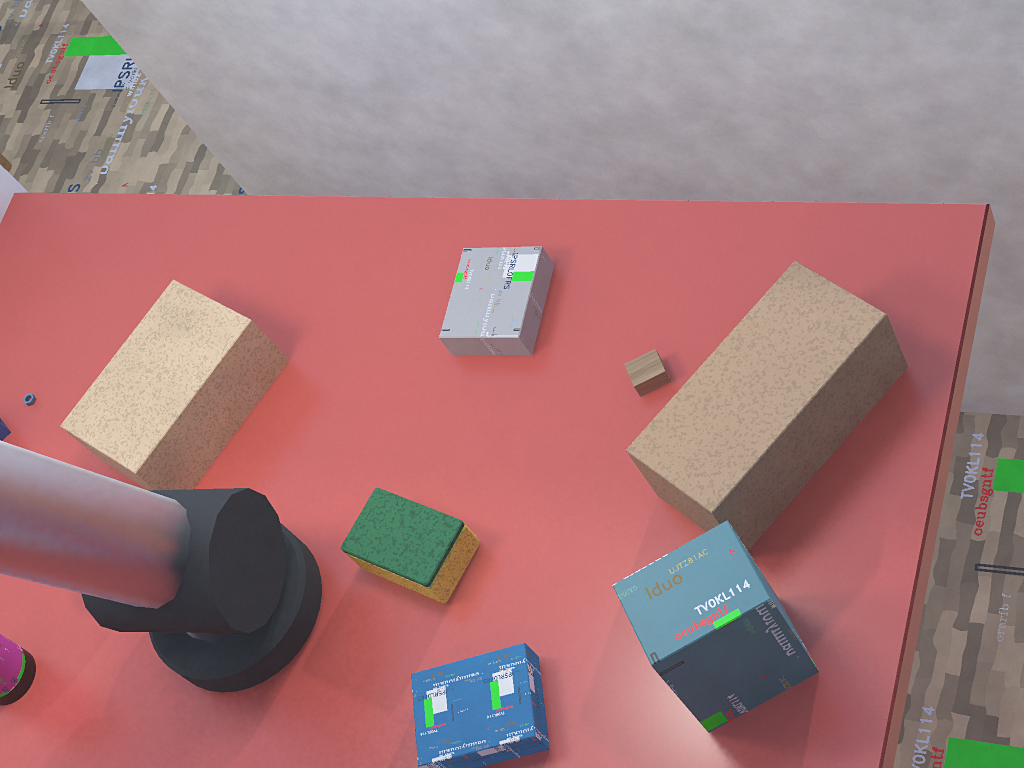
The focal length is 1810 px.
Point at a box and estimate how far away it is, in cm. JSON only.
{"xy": [714, 628], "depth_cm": 111.8}
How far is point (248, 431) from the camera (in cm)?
150.8
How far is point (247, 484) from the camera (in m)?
1.48
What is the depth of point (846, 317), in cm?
125.3
